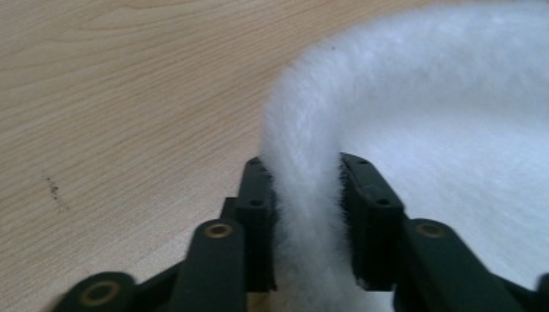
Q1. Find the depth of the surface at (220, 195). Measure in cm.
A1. 12.5 centimeters

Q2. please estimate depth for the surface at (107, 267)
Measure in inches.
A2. 4.5 inches

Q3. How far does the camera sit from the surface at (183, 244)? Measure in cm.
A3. 11.8 centimeters

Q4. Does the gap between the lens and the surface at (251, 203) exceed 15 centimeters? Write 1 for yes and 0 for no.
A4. 0

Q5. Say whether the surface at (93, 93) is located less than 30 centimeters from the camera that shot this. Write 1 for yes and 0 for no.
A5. 1

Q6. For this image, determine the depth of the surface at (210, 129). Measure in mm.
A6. 134 millimeters

